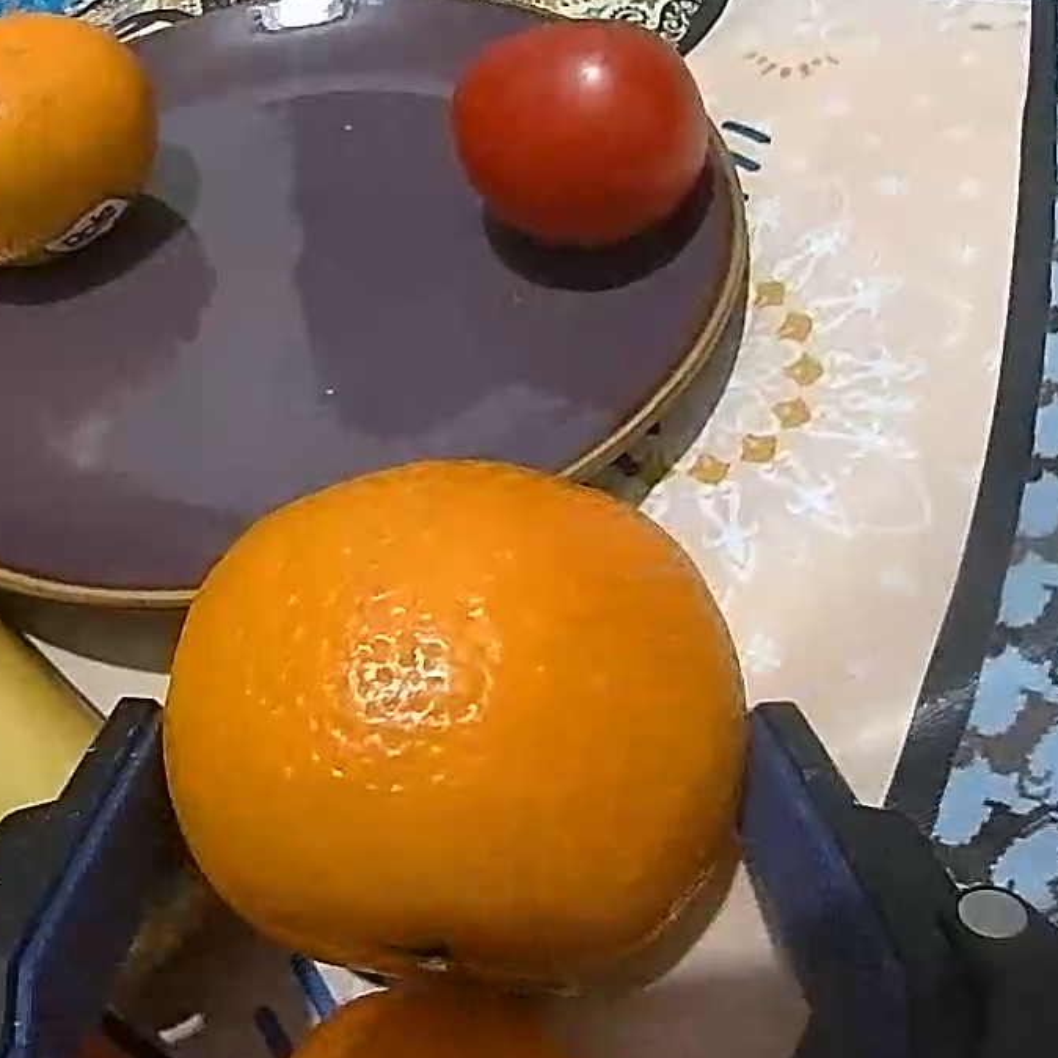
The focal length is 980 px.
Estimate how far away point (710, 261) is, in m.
0.169
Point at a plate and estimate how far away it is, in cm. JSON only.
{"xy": [308, 302], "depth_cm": 19.2}
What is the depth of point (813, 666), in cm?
13.1
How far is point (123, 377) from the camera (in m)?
0.186
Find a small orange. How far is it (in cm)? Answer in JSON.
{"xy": [21, 138], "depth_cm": 17.5}
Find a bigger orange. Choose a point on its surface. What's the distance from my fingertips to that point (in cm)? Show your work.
Where the fingertips would meet: pixel (456, 751), depth ≈ 12.9 cm
Bigger orange: pixel (457, 691), depth ≈ 8.5 cm
Forward = object depth − fingertip depth = 8.5 − 12.9 = -4.4 cm
Right of the fingertips ≈ 0.0 cm
Down from the fingertips ≈ -1.8 cm
Straight-line distance = √(forward² + right² + down²) = √((-4.4)² + 0.0² + (-1.8)²) = 4.8 cm
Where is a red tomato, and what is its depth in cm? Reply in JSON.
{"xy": [578, 124], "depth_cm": 16.0}
